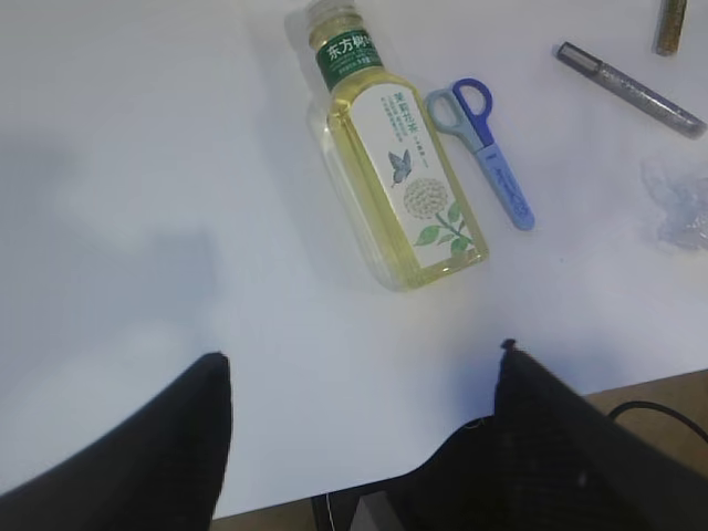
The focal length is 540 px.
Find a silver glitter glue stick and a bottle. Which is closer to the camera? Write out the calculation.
Silver glitter glue stick: at (625, 87), depth: about 42.5 cm
Bottle: at (424, 231), depth: about 33.2 cm
Depths: 33.2 < 42.5
Answer: bottle
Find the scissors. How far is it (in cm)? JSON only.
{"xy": [470, 127], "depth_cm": 40.7}
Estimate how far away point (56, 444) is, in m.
0.35
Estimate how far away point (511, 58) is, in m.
0.43
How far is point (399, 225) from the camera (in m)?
0.33
